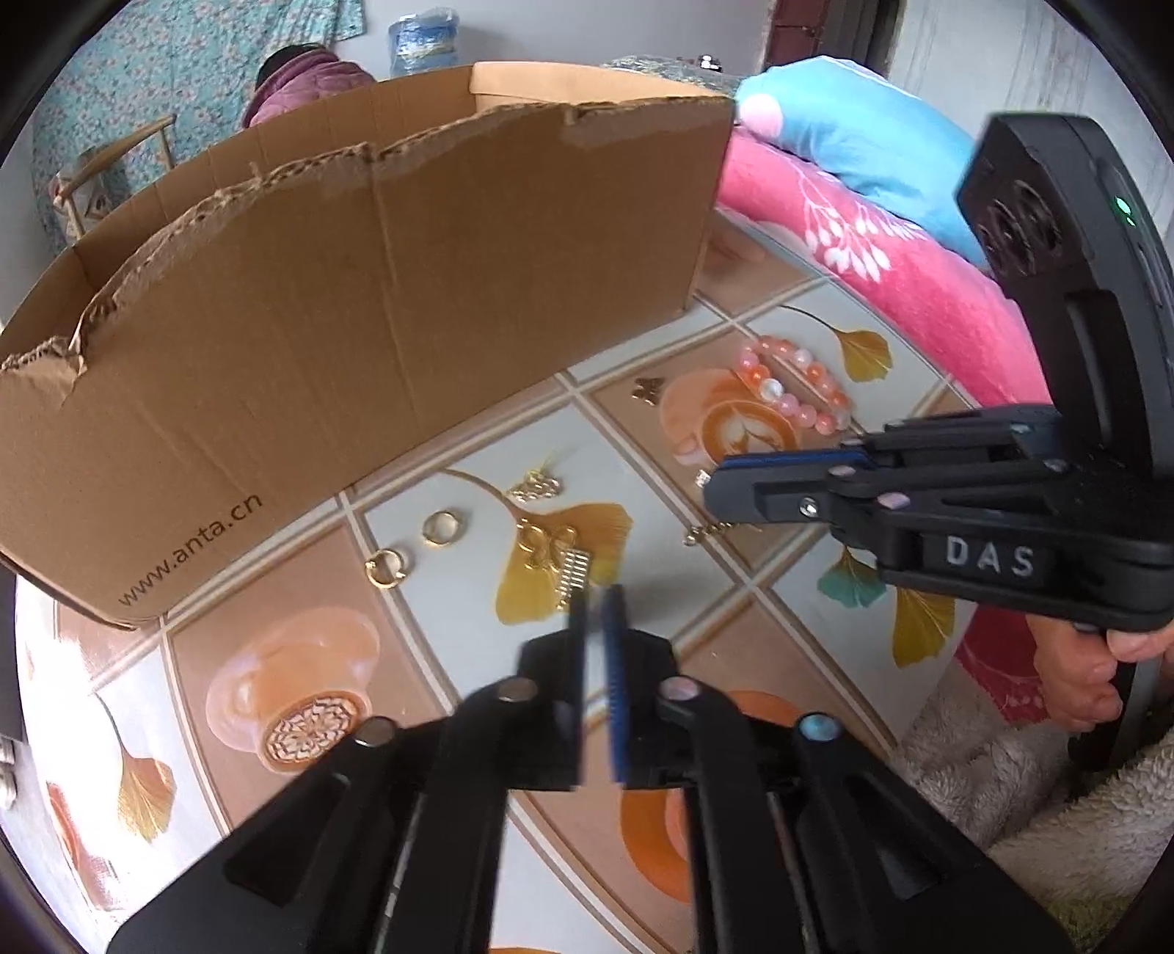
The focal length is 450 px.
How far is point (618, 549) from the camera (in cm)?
14.4
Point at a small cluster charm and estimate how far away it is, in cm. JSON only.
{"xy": [540, 486], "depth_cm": 15.4}
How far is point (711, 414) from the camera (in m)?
0.18
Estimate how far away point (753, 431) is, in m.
0.17
